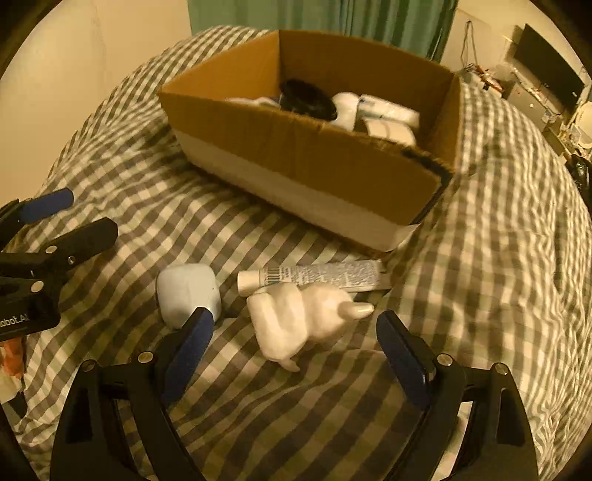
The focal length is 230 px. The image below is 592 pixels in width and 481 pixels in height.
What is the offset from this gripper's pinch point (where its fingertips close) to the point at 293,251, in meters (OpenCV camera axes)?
(-0.003, -0.034, 0.048)

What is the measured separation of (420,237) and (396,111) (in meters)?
0.111

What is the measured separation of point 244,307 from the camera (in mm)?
161

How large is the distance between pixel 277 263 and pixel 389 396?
12.2cm

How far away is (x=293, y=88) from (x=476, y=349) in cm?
24.4

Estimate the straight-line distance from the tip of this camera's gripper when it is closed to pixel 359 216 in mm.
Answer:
68

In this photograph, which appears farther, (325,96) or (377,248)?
(325,96)

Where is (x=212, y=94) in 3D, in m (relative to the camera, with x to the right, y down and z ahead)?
(-0.082, -0.152, 0.176)

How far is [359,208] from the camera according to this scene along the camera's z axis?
5.03 inches

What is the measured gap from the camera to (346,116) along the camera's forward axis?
0.639 feet

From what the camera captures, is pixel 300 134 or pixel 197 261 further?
pixel 197 261

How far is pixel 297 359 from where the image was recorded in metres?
0.129

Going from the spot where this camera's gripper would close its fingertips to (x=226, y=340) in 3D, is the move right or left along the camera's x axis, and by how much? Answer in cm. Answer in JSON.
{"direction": "left", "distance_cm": 4.7}

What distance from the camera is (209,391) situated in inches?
4.54

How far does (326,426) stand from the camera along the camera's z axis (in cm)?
7.9

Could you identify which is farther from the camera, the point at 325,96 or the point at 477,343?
the point at 325,96

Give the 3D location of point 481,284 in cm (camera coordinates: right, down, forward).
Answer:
(12.4, 2.4, 11.4)

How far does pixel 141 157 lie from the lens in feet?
0.574

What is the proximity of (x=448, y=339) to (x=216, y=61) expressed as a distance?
11.36 inches

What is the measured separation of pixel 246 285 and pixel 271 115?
11.2cm

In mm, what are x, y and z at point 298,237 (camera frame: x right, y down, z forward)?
(2, -9, 180)

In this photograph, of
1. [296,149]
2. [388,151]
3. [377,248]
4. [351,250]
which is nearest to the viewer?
[388,151]

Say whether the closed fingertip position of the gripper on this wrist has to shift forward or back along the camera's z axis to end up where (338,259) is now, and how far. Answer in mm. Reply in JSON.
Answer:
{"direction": "forward", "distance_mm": 49}

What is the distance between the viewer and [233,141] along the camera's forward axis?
131mm

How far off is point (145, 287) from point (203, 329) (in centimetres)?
8.7

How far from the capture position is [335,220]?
6.01 inches

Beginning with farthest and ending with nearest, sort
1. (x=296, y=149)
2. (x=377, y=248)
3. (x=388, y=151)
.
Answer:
(x=377, y=248), (x=296, y=149), (x=388, y=151)
